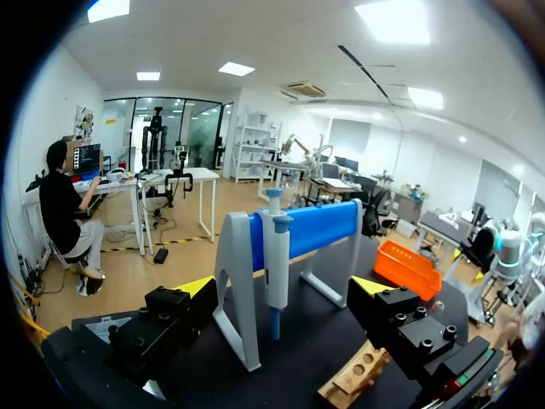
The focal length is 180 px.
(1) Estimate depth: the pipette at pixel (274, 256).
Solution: about 194 mm
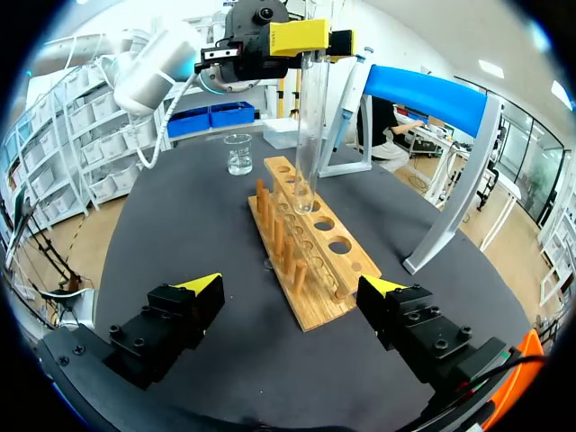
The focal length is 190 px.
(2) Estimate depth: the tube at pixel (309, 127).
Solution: about 141 mm
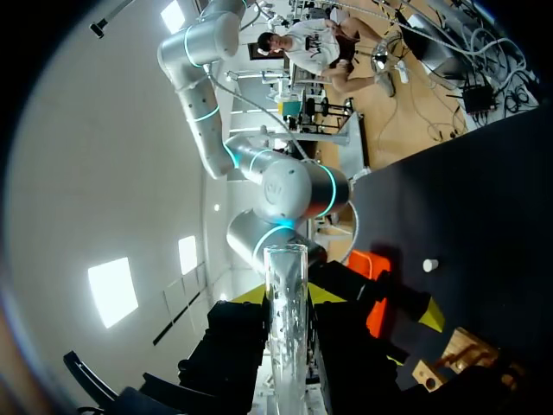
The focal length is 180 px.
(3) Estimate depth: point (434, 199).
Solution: about 254 mm
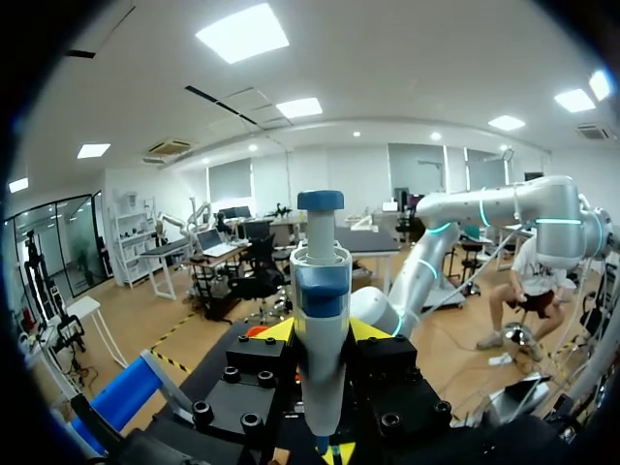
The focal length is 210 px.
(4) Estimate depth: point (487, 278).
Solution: about 2345 mm
